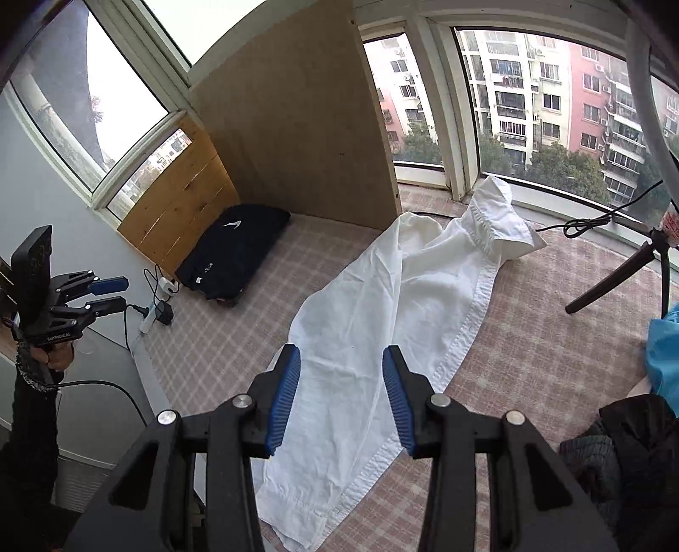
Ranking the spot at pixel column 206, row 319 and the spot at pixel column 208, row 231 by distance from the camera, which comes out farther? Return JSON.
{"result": "spot at pixel column 208, row 231"}

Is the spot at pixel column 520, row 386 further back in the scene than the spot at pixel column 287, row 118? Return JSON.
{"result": false}

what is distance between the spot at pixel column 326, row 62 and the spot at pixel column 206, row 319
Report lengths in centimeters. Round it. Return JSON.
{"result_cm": 54}

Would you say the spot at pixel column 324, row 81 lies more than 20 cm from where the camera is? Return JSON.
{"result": true}

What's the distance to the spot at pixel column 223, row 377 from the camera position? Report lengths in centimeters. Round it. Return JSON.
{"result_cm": 43}

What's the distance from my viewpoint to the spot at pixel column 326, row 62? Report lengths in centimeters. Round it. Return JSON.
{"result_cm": 24}

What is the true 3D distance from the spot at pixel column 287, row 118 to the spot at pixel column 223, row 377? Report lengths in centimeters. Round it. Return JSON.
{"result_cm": 46}

